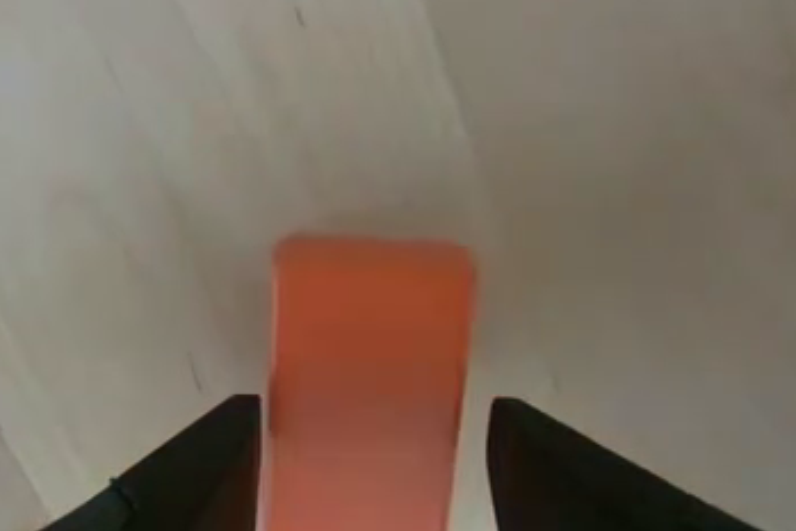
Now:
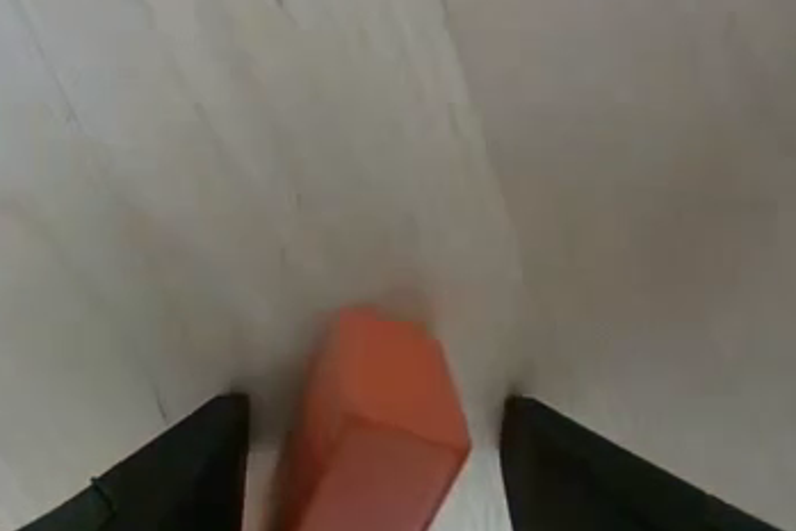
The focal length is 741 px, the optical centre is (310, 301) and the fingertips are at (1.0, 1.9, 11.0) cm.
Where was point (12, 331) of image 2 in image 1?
[70, 303]
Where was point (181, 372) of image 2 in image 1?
[210, 337]
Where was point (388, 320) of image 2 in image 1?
[385, 285]
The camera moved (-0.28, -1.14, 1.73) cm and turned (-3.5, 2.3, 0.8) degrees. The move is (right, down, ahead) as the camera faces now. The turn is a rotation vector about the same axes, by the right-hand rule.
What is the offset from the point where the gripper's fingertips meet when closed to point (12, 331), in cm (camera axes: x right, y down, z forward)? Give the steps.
Match in image 1: (70, 303)
Lens distortion: small
Without the rotation = (70, 303) rotated by (3.5, -2.3, -0.8) degrees = (36, 261)
Shift in y = 261 - 331 = -70 px
Pixels from centre = 261 - 301 = -40 px
Depth = (focal length · move down - pixels from centre · move ahead) / shift = (741 · (-1.14) - (-40) · 1.73) / (-70) = (-844.74 - (-69.2)) / (-70) = -775.54 / (-70) = 11.1 cm
Right of the camera = (x - centre x) · depth / focal length = (12 - 310) · 11.1 / 741 = -4.5 cm
Down from the camera = (y - centre y) · depth / focal length = (331 - 301) · 11.1 / 741 = 0.4 cm
Offset = (right, down, depth) - fingertips = (-4.5, 0.4, 11.1) - (1.0, 1.9, 11.0) = (-5.5, -1.5, 0.1) cm
Between the fingers? no
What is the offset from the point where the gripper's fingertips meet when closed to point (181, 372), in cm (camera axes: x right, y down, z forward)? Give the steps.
Match in image 1: (210, 337)
Lens distortion: small
Without the rotation = (210, 337) rotated by (3.5, -2.3, -0.8) degrees = (180, 293)
Shift in y = 293 - 372 = -79 px
Pixels from centre = 293 - 301 = -8 px
Depth = (focal length · move down - pixels from centre · move ahead) / shift = (741 · (-1.14) - (-8) · 1.73) / (-79) = (-844.74 - (-13.84)) / (-79) = -830.9 / (-79) = 10.5 cm
Right of the camera = (x - centre x) · depth / focal length = (181 - 310) · 10.5 / 741 = -1.8 cm
Down from the camera = (y - centre y) · depth / focal length = (372 - 301) · 10.5 / 741 = 1.0 cm
Offset = (right, down, depth) - fingertips = (-1.8, 1.0, 10.5) - (1.0, 1.9, 11.0) = (-2.8, -0.9, -0.5) cm
Between the fingers? maybe
